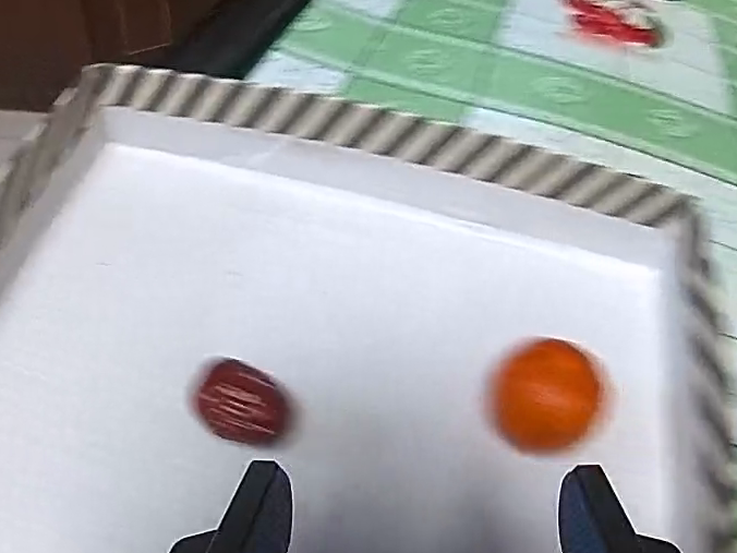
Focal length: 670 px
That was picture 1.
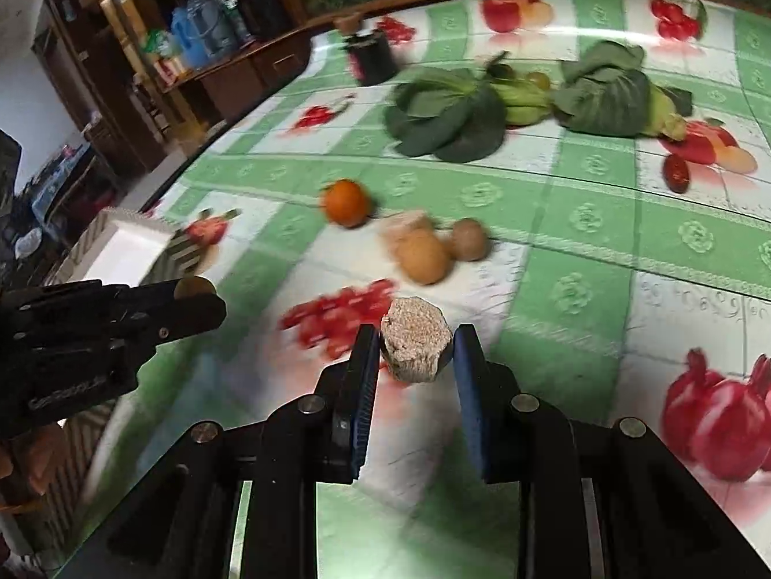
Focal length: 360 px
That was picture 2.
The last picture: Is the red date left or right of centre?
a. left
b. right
b
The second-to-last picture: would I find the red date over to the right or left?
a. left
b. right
a
